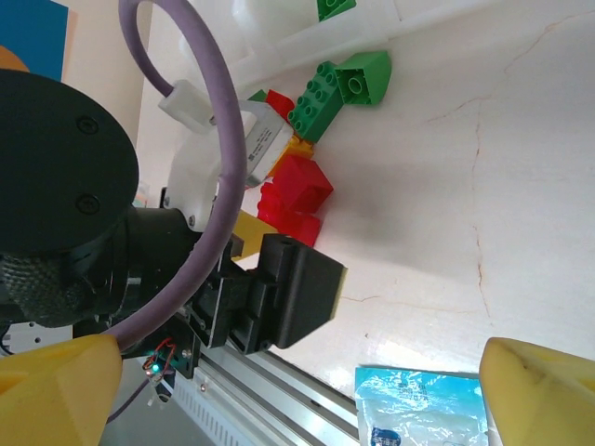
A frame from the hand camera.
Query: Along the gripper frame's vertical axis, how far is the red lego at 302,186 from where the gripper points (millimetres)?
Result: 37 mm down
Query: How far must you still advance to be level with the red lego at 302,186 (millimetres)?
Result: approximately 217 mm
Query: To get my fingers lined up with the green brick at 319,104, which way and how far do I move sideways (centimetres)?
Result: 1.6 cm to the right
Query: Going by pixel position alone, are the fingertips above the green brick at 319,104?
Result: no
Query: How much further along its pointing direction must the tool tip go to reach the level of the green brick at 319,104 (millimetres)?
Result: approximately 258 mm
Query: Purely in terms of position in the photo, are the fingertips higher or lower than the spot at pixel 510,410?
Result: higher
